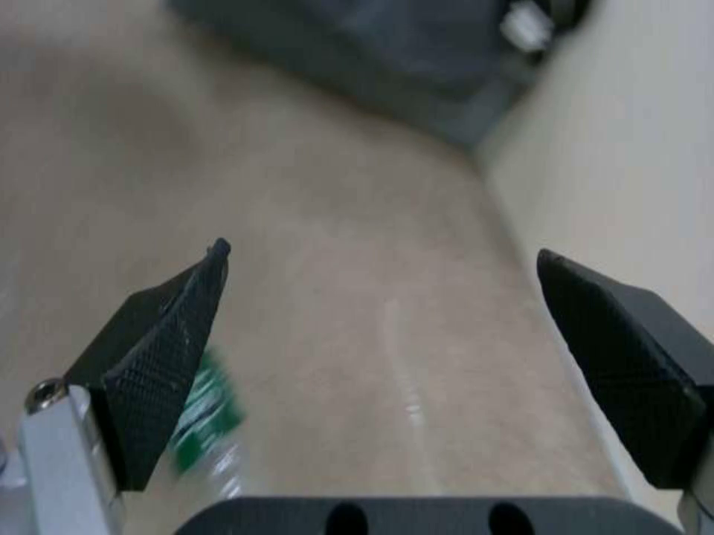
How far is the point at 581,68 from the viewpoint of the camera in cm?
74.1

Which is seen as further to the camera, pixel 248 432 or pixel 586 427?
pixel 586 427

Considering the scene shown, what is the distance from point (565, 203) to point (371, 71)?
443 millimetres

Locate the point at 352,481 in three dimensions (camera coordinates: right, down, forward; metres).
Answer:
(-0.004, 0.146, 0.336)

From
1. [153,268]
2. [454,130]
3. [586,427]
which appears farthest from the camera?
[454,130]

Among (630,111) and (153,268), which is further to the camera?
(630,111)

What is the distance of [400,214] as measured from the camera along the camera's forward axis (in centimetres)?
57.0

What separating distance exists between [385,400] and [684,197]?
1.862 feet

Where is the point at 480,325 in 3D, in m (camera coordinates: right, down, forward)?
(0.182, 0.061, 0.543)

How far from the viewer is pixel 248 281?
0.376 m

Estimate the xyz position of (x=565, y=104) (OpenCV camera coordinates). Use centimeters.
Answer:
(43.9, -26.4, 76.1)

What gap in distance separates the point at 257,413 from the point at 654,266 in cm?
66.1

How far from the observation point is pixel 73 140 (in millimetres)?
348

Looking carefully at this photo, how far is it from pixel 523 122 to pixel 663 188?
311mm

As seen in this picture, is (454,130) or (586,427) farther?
(454,130)

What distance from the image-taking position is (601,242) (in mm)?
680

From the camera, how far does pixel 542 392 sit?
0.546m

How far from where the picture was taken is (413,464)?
37.7 centimetres

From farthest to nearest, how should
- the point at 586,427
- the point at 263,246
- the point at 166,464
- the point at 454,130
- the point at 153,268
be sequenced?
the point at 454,130, the point at 586,427, the point at 263,246, the point at 153,268, the point at 166,464

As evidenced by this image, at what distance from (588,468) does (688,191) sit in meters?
0.374

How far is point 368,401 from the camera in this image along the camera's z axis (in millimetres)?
385

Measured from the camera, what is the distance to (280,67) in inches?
23.37

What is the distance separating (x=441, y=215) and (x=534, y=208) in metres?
0.300
